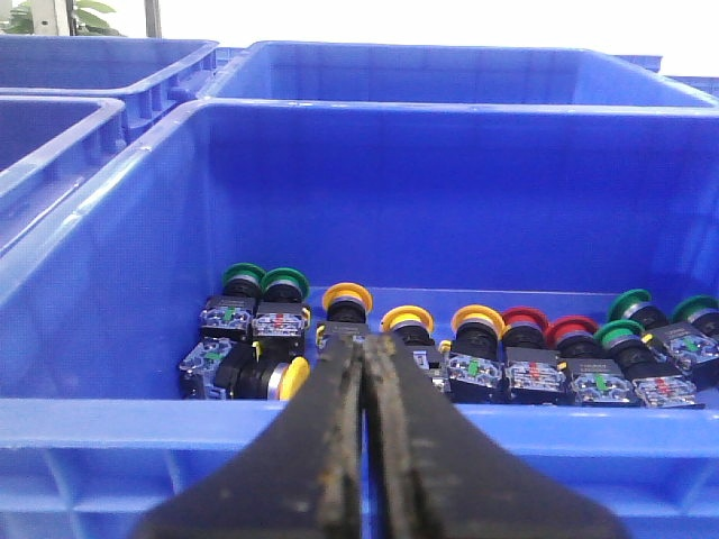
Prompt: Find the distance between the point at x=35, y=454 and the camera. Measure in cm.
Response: Maybe 13.9 cm.

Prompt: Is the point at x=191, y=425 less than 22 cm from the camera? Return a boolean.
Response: true

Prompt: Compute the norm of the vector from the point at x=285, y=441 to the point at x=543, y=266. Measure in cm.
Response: Somewhere around 42.0 cm.

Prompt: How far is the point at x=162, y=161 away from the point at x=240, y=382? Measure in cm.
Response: Around 14.0 cm.

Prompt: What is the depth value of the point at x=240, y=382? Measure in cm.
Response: Looks like 34.0 cm.

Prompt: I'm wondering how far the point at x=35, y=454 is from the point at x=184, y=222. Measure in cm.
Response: It comes to 23.4 cm.

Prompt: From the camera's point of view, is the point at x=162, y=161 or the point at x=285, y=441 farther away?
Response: The point at x=162, y=161, it's more distant.

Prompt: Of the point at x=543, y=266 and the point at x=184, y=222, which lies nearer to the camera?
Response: Closer: the point at x=184, y=222

